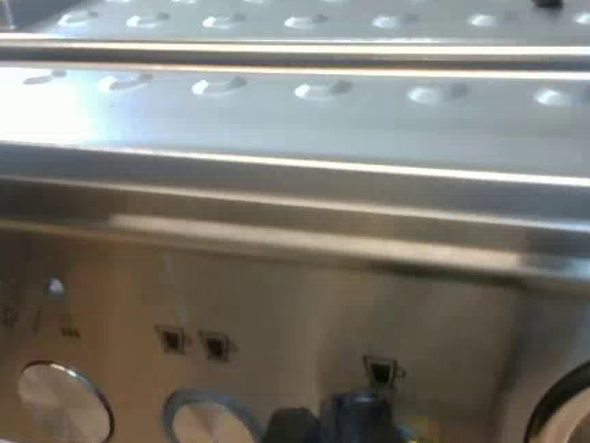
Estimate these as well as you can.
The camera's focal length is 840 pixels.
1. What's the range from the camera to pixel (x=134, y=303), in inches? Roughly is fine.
The depth is 5 inches.
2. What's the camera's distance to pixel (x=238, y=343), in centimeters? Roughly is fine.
13 centimeters from the camera.
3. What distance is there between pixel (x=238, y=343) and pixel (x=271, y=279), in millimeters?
15 millimeters
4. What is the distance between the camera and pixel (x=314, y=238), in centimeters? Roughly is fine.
Roughly 11 centimeters.
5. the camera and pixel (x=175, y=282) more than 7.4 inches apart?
no
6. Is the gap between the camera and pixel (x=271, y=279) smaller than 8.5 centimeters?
no
